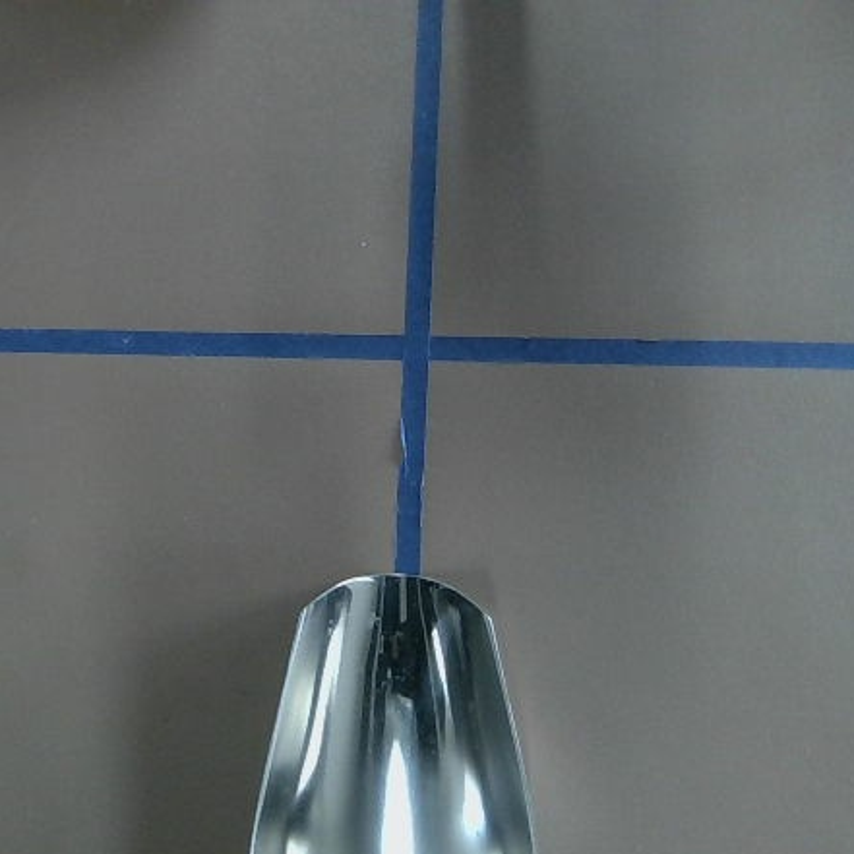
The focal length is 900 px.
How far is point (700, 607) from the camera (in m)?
0.338
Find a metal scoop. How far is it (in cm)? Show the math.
Position in the image: (392, 808)
Edges: (270, 752), (518, 752)
Span in pixels = 518 - 270 = 248 px
Actual span ≈ 9.0 cm
Depth = focal length · actual span / span in pixels = 900 · 9.0 / 248 = 32.7 cm
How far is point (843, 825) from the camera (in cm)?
32.8
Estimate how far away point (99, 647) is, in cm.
36.2
